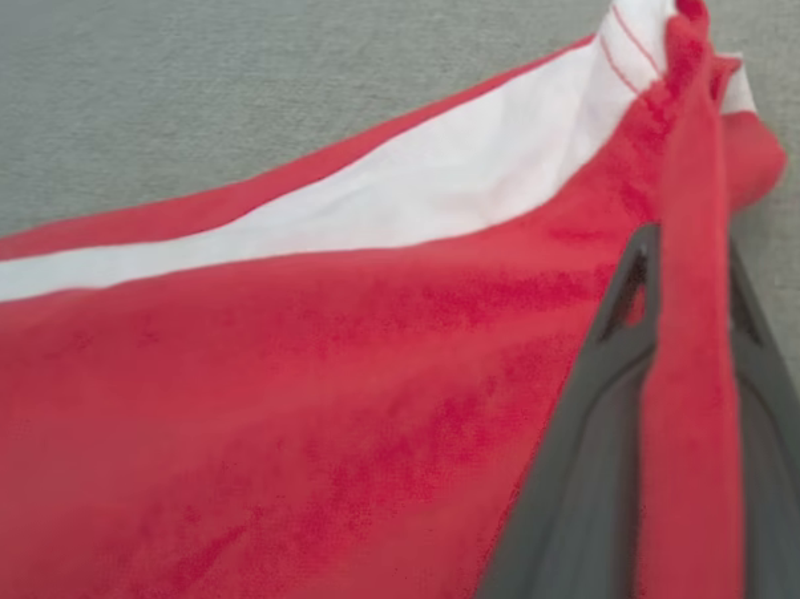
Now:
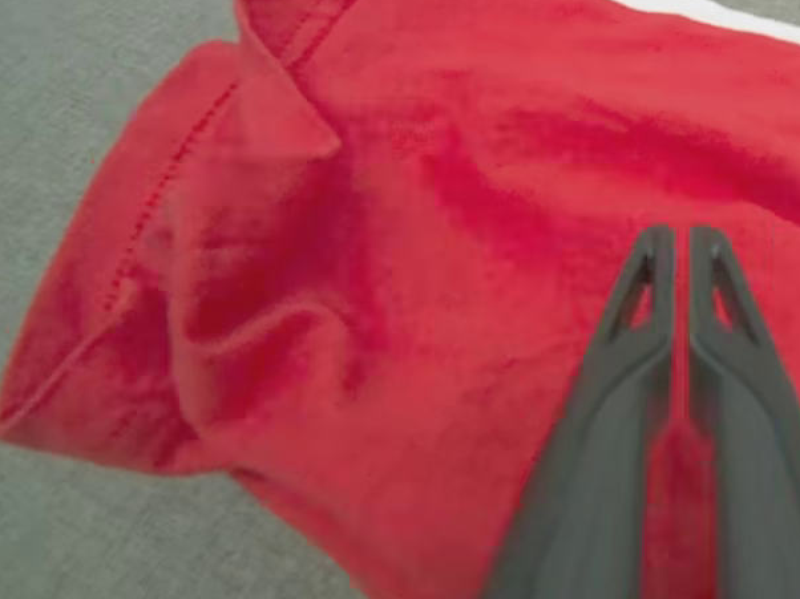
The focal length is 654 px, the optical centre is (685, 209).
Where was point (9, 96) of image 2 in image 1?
out of view
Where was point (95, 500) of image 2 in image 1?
out of view
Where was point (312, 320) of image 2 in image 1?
out of view
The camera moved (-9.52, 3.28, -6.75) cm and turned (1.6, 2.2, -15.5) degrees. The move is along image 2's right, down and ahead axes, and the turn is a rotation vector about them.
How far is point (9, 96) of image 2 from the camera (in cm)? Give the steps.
In image 1: out of view, so can't triangulate
Depth by eye ≈ 20.0 cm
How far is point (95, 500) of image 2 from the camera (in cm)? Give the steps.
In image 1: out of view, so can't triangulate
Depth by eye ≈ 13.2 cm
